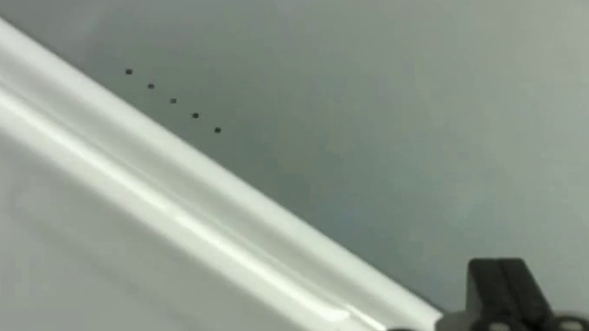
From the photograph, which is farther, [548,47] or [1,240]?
[548,47]

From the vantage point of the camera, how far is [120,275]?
0.989 ft

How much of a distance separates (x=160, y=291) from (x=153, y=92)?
0.107 m

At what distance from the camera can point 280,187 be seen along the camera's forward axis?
13.15 inches

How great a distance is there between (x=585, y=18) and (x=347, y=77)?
0.155 metres

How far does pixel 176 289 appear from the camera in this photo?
300 mm

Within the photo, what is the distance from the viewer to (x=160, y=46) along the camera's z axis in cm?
35.4

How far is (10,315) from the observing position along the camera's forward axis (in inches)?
11.67

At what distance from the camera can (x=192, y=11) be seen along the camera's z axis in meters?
0.361

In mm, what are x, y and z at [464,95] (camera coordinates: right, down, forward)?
(97, -40, 357)

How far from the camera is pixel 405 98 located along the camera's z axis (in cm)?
35.4

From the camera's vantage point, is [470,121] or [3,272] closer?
[3,272]

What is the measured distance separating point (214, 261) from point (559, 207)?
190 millimetres

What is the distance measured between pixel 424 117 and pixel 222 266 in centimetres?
13.9

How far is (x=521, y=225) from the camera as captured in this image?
0.335 m

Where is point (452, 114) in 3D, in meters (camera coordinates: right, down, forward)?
(0.089, -0.029, 0.353)

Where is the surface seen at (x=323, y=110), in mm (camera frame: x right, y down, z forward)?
(17, -30, 349)

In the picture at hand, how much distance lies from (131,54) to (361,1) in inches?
5.07

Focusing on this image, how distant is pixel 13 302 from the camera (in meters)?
0.298

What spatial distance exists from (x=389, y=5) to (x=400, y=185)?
0.107 metres
